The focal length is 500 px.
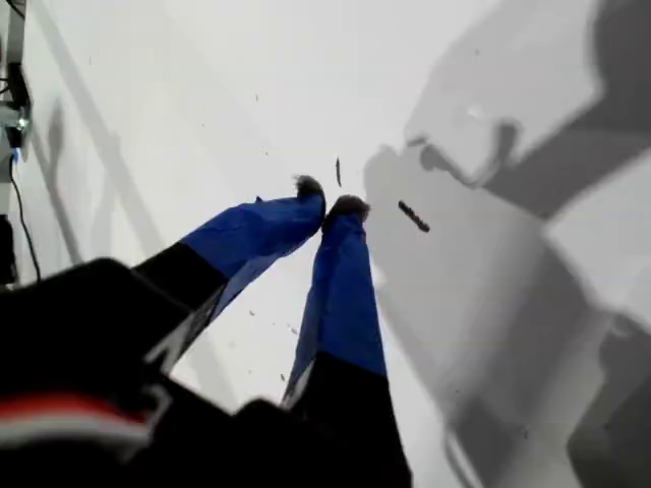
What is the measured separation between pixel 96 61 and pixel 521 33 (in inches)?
12.76

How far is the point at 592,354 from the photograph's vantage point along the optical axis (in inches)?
5.80

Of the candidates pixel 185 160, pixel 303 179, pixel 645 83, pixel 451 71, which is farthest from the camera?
pixel 185 160

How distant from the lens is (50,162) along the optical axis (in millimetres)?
473

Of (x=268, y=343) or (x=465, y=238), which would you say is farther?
(x=268, y=343)

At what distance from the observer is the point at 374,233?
200 millimetres

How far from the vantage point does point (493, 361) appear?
6.67 inches

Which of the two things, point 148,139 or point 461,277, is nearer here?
point 461,277

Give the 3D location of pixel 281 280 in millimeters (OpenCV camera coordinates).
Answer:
(-20, 18, 247)

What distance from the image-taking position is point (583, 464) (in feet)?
0.500

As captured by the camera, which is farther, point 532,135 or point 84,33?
point 84,33

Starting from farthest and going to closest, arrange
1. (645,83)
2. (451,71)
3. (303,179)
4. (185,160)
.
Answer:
(185,160)
(303,179)
(451,71)
(645,83)

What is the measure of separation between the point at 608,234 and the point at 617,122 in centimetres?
3.0

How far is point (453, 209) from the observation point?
0.571ft

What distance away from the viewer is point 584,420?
0.151 metres

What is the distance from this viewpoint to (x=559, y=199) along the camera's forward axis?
14.8cm

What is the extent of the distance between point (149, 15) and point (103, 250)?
18.5cm

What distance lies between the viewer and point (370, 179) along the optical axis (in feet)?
0.652

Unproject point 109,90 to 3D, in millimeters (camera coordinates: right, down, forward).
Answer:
(-153, -111, 362)

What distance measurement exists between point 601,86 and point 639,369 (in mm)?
79

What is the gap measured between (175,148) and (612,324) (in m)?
0.251

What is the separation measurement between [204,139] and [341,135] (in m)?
0.105

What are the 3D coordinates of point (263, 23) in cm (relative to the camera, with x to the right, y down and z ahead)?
(-2.7, -10.3, 23.3)
